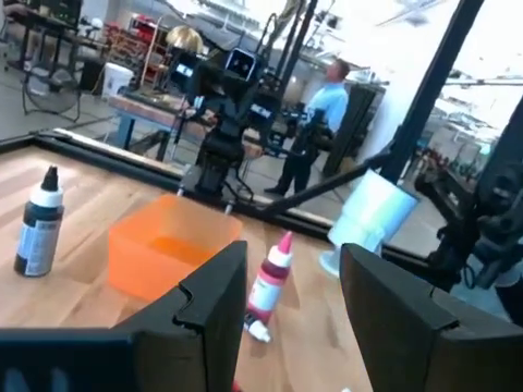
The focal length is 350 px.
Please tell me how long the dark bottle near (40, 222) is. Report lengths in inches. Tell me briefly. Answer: About 4.8 in.
